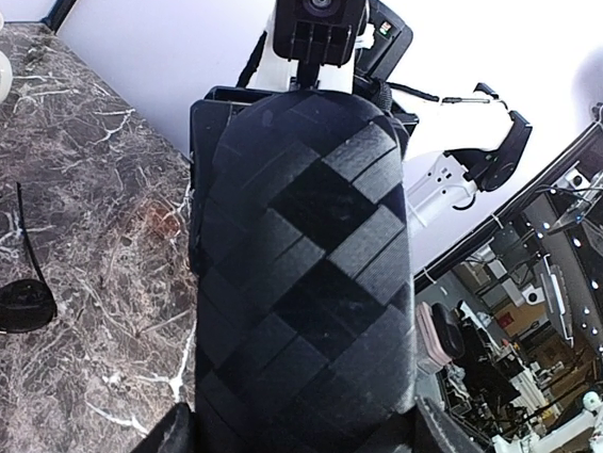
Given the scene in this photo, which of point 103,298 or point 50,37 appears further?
point 50,37

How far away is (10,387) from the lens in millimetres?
194

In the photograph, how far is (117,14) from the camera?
60.4 cm

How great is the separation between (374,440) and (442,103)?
13.69 inches

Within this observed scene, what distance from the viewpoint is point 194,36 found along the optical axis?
62.9 cm

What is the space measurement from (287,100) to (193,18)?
2.152ft

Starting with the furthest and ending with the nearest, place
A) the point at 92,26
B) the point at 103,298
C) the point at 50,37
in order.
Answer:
the point at 92,26, the point at 50,37, the point at 103,298

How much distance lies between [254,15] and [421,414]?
702mm

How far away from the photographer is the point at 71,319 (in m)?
0.279

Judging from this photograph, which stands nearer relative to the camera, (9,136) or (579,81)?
(9,136)

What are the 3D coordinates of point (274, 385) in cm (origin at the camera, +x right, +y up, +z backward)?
(-0.6, -3.7, -8.1)

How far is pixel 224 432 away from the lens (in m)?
0.078

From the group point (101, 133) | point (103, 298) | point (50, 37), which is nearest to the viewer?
point (103, 298)

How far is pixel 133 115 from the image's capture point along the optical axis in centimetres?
59.3

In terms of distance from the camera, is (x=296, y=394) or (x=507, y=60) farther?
(x=507, y=60)

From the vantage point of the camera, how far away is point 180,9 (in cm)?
60.4

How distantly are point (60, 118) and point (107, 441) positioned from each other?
42.6cm

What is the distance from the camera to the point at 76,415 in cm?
22.5

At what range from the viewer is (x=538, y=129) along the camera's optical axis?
629 mm

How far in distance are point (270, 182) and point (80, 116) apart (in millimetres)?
518

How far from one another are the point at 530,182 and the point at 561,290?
242 mm

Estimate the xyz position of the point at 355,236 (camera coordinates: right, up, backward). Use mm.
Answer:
(14, -2, -93)

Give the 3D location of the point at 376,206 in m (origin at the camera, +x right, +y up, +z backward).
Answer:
(0.020, 0.005, -0.096)
